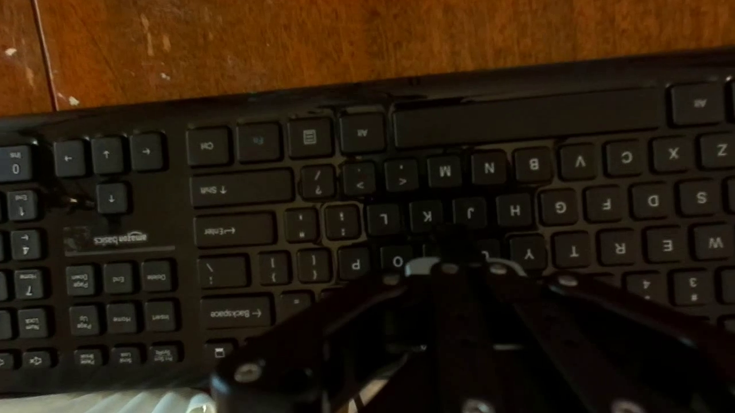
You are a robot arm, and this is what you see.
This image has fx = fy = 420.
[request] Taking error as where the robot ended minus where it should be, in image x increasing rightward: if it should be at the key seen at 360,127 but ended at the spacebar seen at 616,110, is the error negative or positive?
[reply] Positive.
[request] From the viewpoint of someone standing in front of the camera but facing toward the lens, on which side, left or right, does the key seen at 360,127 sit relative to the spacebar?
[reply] Right.
